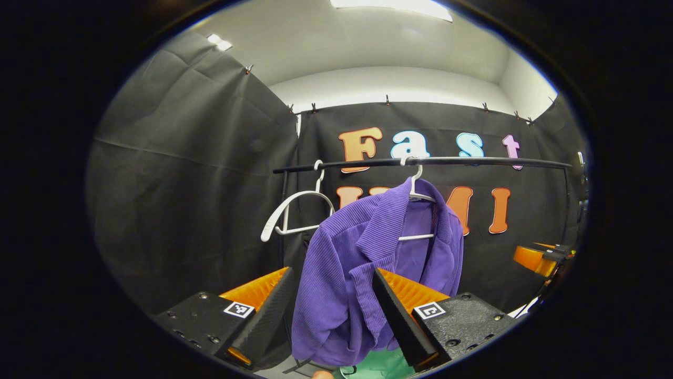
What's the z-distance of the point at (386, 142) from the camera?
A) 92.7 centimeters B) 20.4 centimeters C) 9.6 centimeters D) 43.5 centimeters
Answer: A
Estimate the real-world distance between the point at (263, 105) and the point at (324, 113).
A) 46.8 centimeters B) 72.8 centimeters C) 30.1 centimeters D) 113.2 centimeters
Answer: A
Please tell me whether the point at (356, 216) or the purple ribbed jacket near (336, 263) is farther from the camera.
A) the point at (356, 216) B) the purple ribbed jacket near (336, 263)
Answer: A
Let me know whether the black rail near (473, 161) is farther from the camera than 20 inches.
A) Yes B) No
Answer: B
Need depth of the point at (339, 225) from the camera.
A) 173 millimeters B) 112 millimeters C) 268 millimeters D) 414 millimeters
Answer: C
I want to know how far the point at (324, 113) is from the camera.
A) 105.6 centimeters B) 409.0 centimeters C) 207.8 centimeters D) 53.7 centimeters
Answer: A
